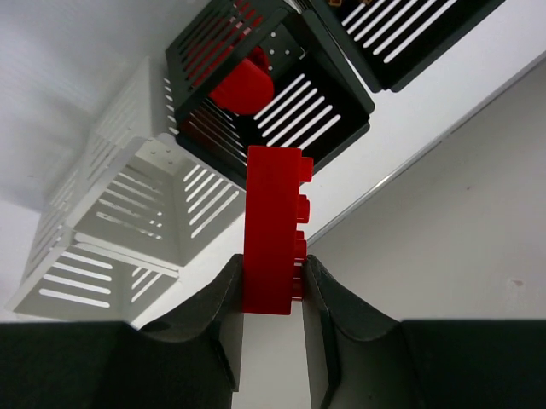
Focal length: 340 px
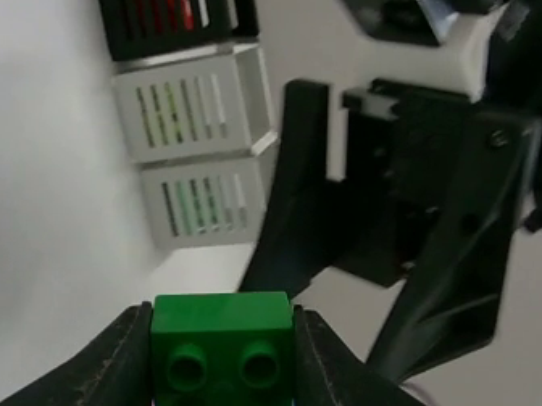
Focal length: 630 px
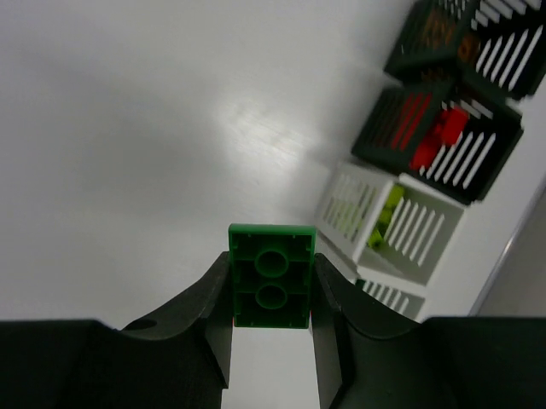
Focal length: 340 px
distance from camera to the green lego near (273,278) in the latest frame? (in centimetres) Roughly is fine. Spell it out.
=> Thirteen centimetres.
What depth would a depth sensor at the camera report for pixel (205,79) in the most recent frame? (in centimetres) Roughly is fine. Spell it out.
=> Thirty centimetres.
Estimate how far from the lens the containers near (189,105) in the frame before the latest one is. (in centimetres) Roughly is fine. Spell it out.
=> Fifty-one centimetres.
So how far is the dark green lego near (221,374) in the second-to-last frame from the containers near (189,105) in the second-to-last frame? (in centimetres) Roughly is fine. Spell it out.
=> Forty centimetres.
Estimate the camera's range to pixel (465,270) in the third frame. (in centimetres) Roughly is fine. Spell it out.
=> Forty-three centimetres.
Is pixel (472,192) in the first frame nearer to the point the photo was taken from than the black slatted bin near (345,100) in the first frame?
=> No.
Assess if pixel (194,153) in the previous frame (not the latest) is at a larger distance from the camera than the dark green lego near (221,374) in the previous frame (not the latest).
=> Yes.
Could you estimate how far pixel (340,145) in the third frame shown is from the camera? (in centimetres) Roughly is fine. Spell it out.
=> Thirty-five centimetres.
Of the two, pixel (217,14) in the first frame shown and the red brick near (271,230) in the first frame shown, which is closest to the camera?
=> The red brick near (271,230) in the first frame shown.
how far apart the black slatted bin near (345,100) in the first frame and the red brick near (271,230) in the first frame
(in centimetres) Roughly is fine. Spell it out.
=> Eleven centimetres.
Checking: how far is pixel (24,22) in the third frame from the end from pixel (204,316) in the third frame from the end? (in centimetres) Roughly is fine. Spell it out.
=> Twenty-two centimetres.
